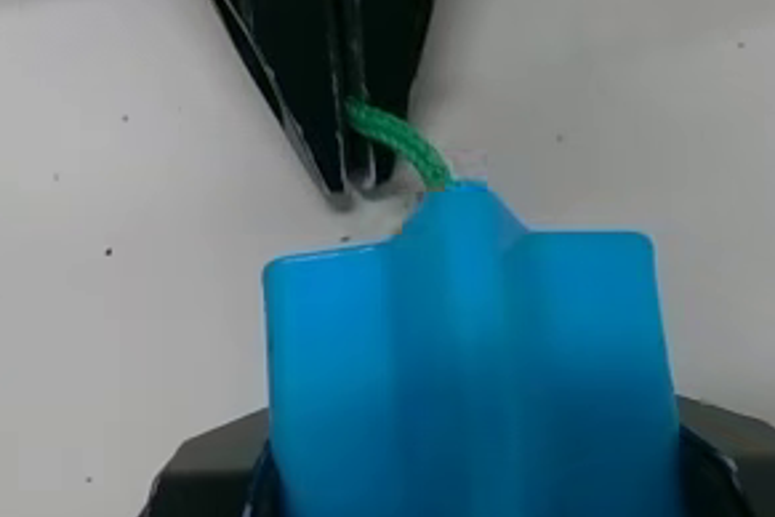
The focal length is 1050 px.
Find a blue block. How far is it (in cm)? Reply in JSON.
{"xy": [475, 422], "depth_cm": 7.2}
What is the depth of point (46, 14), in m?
0.114
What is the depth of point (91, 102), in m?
0.111
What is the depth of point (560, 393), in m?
0.078
